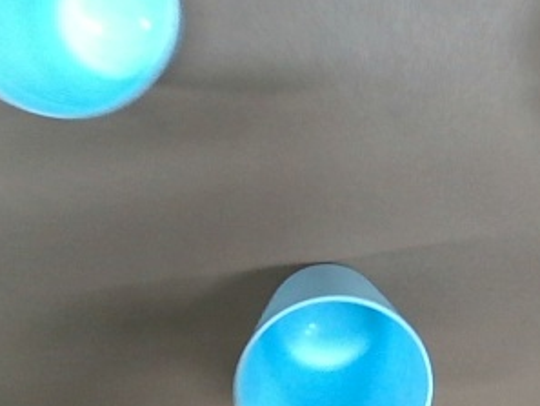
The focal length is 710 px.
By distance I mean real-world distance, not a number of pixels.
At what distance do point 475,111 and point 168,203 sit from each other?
15.5cm

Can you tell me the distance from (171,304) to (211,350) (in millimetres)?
31

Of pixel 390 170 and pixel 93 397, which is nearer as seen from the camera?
pixel 390 170

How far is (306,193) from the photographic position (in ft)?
1.135

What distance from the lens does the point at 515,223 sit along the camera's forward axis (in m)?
0.343

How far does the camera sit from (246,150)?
1.127ft

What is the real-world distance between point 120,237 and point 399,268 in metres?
0.139

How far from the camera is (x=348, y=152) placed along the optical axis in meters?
0.341

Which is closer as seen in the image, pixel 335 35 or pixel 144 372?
pixel 335 35

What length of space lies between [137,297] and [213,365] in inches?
2.04

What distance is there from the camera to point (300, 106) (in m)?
0.338

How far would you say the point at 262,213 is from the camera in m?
0.349

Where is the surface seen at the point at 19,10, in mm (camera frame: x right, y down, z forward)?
(-101, -78, 300)

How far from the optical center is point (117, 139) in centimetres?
34.6

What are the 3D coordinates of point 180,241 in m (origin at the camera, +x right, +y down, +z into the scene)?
(-0.043, 0.019, 0.353)

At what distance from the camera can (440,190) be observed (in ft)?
1.123

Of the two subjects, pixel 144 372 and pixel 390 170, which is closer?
pixel 390 170

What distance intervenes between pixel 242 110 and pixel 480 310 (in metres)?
0.157

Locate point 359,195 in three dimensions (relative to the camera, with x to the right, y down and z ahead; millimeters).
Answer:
(44, -3, 345)

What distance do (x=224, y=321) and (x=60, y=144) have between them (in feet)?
0.382

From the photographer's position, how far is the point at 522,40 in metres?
0.328
